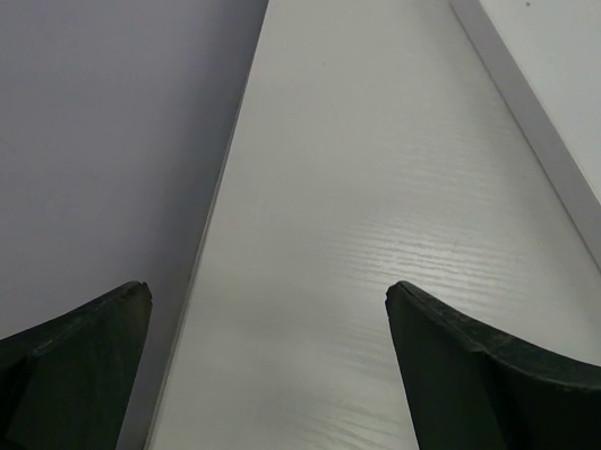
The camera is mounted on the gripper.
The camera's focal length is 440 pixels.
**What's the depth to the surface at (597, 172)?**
0.214 m

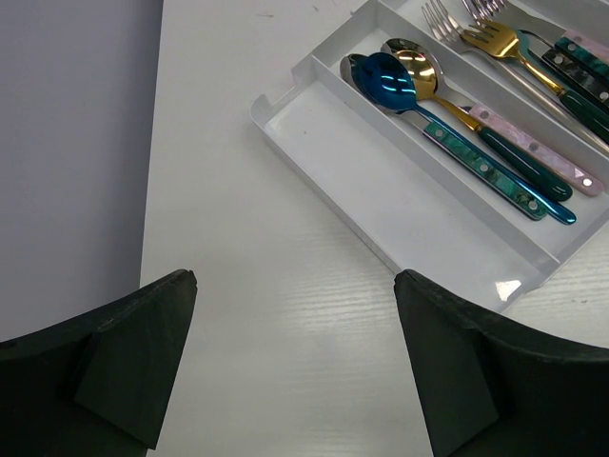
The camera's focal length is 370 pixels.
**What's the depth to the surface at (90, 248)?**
0.335 m

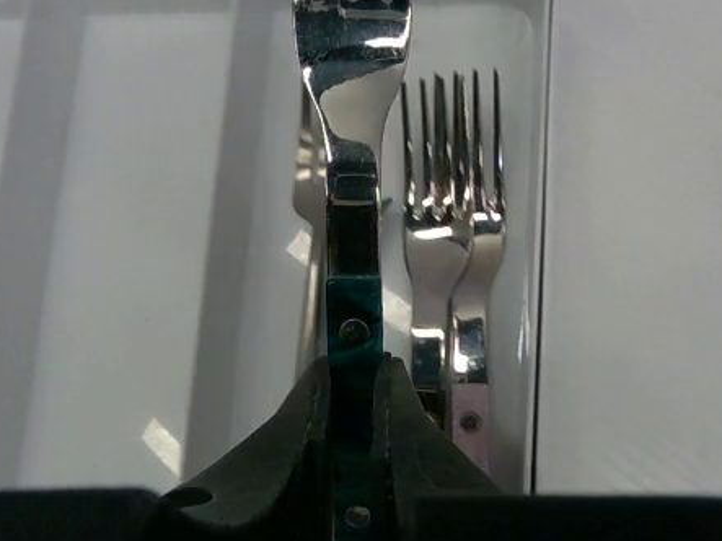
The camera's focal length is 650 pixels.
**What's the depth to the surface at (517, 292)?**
0.206 m

